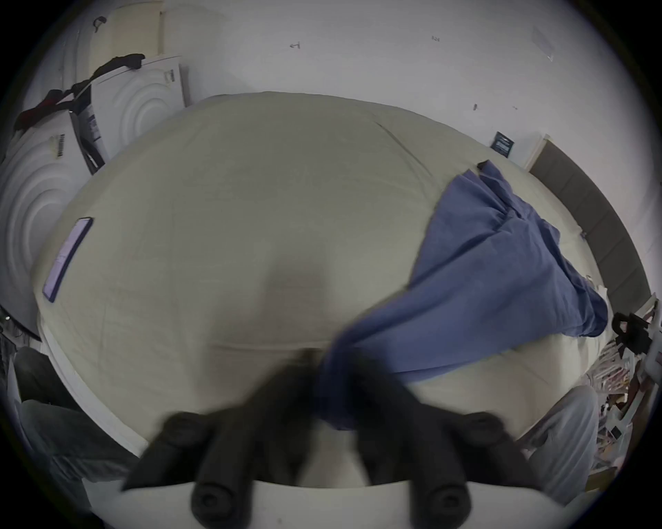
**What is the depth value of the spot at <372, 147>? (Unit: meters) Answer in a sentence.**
Relative to the camera, the spot at <372, 147> sits at a depth of 0.284 m.

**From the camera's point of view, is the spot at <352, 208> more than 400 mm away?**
no

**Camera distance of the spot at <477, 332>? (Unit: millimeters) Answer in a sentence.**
The camera sees the spot at <477, 332> at a depth of 149 mm.

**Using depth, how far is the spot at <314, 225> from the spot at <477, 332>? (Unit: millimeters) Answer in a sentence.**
The distance from the spot at <314, 225> to the spot at <477, 332> is 188 mm.

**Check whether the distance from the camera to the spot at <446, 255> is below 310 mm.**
yes

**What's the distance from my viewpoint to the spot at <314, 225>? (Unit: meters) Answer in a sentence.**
The range from the camera to the spot at <314, 225> is 0.174 m.

